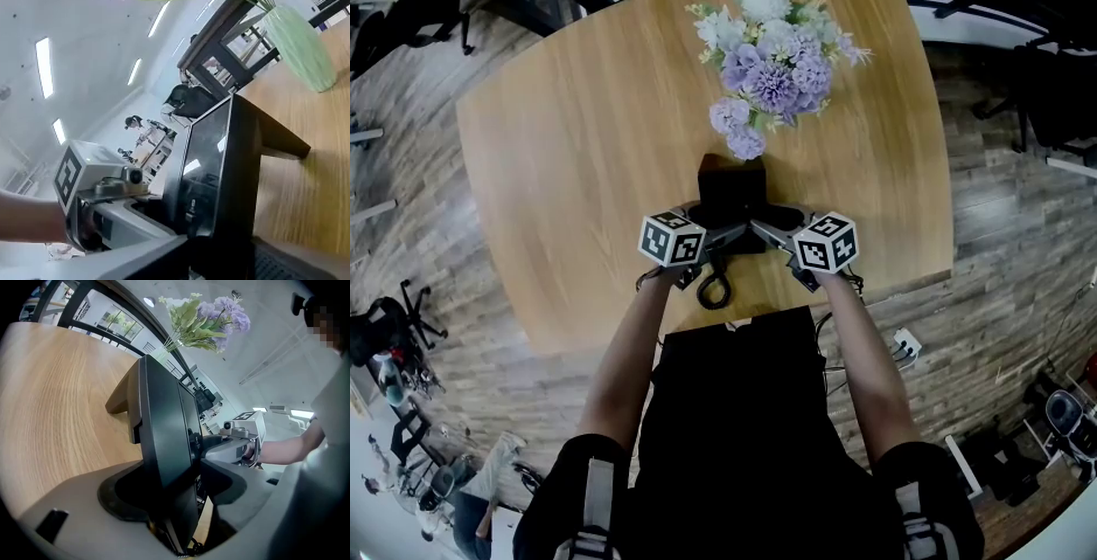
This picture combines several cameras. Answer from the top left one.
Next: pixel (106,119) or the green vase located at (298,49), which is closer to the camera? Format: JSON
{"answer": "green vase located at (298,49)"}

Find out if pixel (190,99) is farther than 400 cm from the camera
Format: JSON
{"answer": false}

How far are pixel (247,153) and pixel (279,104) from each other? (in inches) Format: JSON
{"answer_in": 8.6}

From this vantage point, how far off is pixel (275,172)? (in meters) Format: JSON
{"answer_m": 0.160}

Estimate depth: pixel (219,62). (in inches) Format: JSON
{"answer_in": 25.1}

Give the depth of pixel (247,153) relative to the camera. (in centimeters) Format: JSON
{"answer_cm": 9.8}

